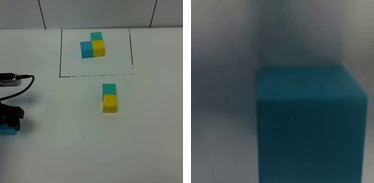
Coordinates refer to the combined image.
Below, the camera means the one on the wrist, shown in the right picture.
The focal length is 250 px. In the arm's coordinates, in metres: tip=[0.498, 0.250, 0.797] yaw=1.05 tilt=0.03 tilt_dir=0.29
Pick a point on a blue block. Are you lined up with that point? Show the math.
Blue block: pixel (311, 130)
Spot straight below the gripper: (290, 134)
Gap right in the image ≈ 0.010 m
Gap up in the image ≈ 0.001 m
Image right, in the arm's axes = (cos(yaw), sin(yaw)) = (cos(1.05), sin(1.05)) = (0.498, 0.867)
Image up, in the arm's axes = (-sin(yaw), cos(yaw)) = (-0.867, 0.498)
Move = gap right × image right + gap up × image up = 0.010 × (0.498, 0.867) + 0.001 × (-0.867, 0.498) = (0.004, 0.009) m
Goal = tip + move = (0.498, 0.250) + (0.004, 0.009) = (0.502, 0.259) m
Distance to move = √(0.004² + 0.009²) = 0.010 m
Lined up (within 0.02 m)? 0.010 < 0.02, so yes
